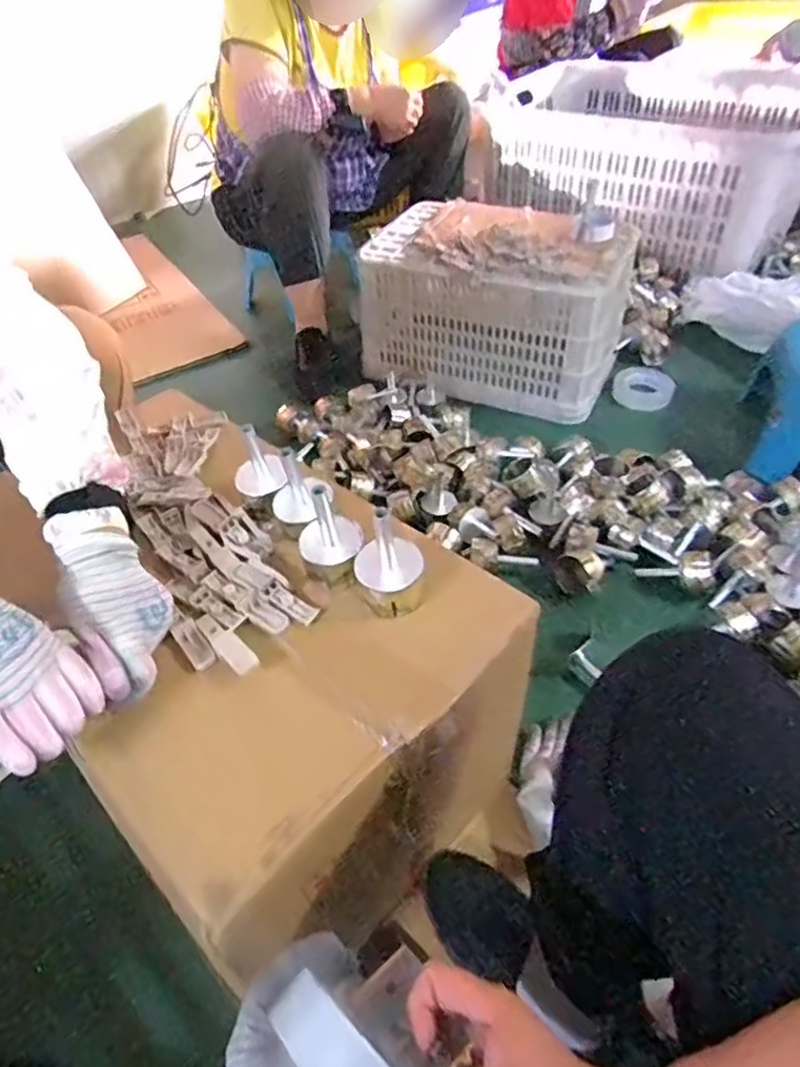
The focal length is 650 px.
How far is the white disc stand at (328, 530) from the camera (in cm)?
60.5
